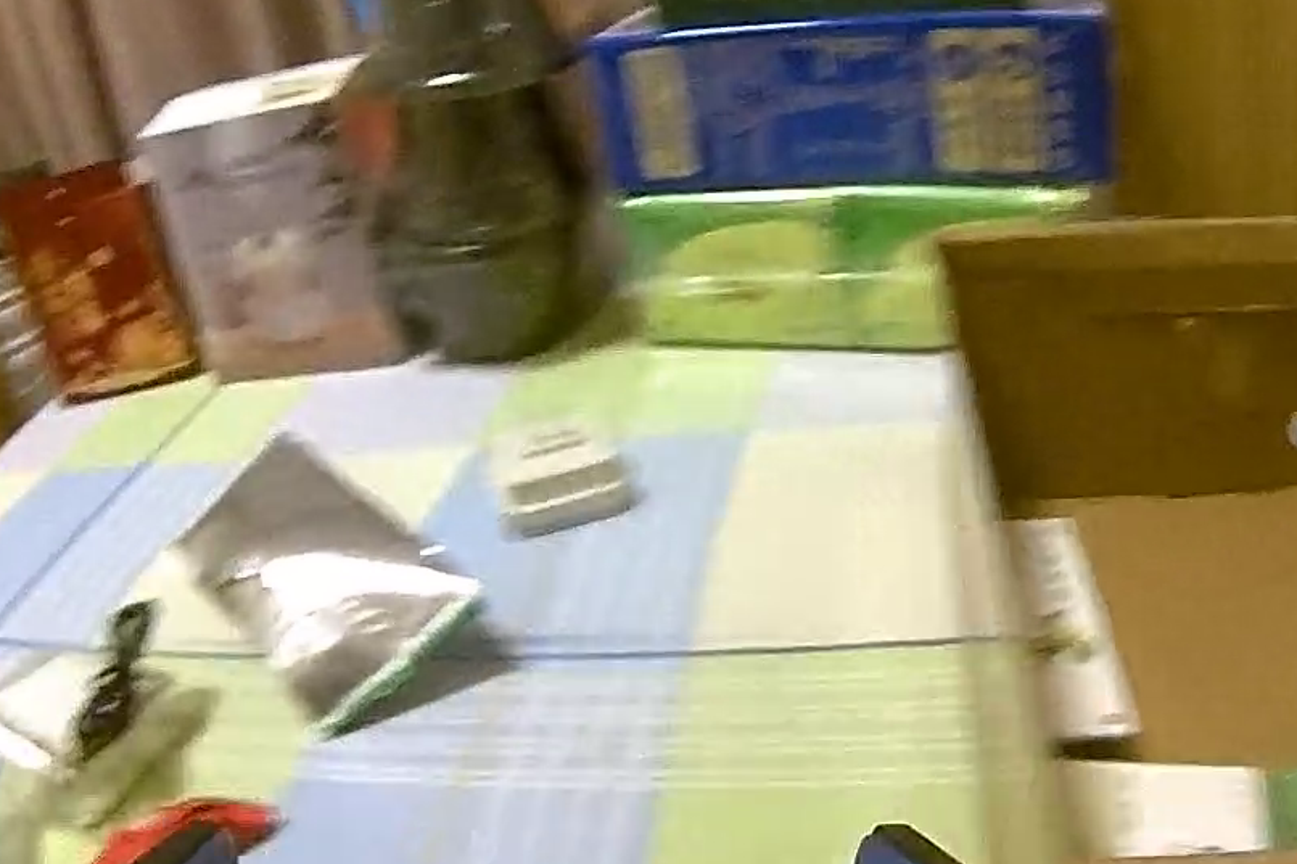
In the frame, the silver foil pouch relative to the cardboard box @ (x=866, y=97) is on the left.
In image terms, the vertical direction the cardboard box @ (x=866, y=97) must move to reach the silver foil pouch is down.
